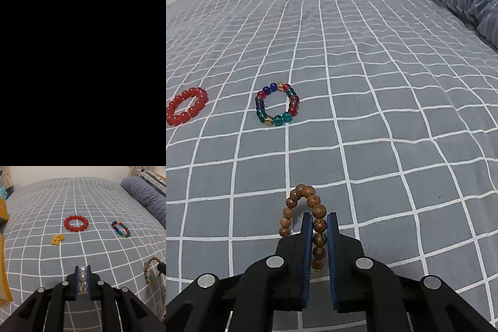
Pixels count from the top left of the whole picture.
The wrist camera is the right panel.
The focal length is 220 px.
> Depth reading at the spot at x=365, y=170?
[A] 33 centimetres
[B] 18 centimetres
[B]
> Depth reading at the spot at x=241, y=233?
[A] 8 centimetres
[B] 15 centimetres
[B]
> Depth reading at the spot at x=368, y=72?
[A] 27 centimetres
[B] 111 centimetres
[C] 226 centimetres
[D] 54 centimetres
[A]
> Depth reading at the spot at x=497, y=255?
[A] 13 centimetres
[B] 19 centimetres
[A]
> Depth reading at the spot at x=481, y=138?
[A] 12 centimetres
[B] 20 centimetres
[B]
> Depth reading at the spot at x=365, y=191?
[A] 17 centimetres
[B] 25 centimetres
[A]
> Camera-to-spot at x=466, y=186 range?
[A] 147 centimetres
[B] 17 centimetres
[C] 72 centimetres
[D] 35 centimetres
[B]
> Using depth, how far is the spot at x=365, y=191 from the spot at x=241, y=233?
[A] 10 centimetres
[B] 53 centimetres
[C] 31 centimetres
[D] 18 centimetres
[A]
